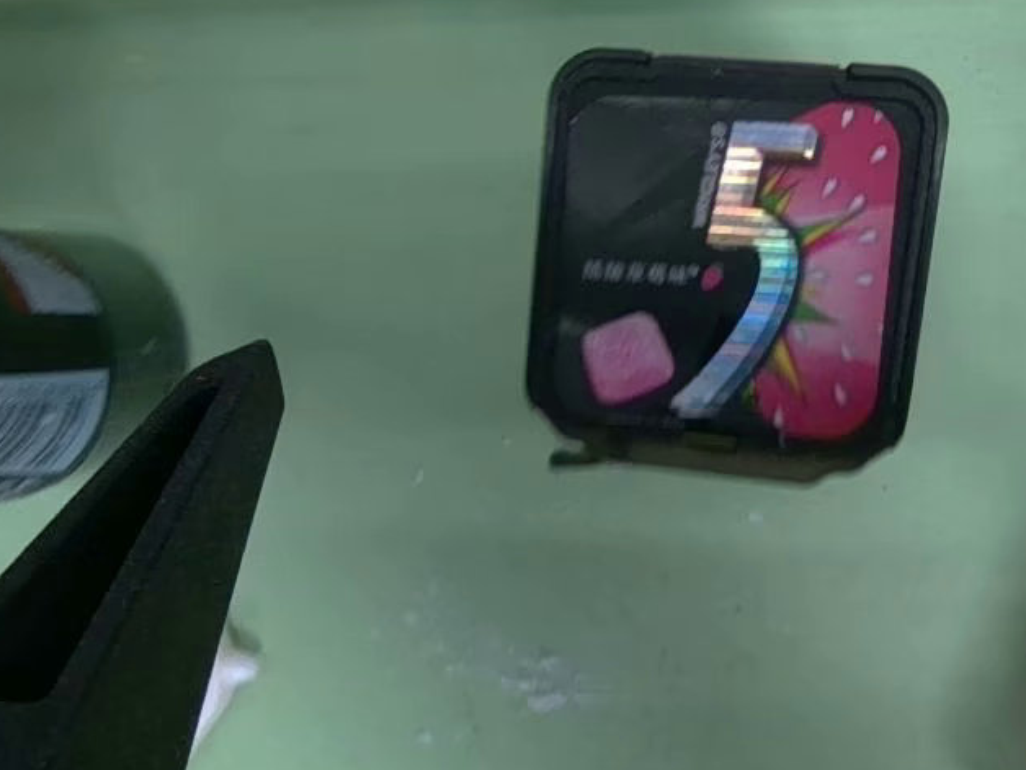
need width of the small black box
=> Width-wise, the small black box comes in at 4.1 centimetres.
